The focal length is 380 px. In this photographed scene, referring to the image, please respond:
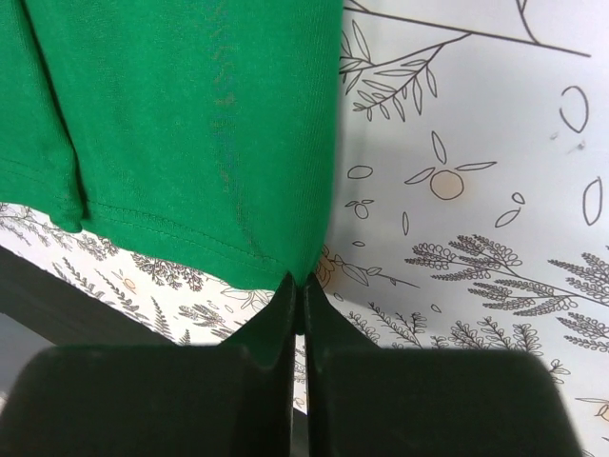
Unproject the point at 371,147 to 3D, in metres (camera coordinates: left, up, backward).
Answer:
(-0.019, 0.025, -0.109)

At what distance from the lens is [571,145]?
87 mm

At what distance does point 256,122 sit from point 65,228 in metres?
0.129

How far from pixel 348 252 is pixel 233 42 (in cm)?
7.7

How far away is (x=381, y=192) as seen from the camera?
0.380 ft

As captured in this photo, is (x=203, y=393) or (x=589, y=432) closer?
(x=203, y=393)

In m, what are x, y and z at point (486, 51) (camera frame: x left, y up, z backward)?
(-0.041, 0.041, -0.084)

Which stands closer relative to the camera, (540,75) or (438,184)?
(540,75)

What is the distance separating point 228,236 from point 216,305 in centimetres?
5.6

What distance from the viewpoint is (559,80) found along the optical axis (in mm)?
82

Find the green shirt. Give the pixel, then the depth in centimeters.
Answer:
(180, 125), 13.1 centimeters

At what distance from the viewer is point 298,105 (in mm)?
105

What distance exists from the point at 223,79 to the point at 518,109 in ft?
0.267

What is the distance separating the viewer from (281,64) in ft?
0.332

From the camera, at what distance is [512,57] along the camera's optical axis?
0.272 feet

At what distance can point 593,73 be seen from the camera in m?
0.079

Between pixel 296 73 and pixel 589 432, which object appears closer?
pixel 296 73

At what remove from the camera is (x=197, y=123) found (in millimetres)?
127
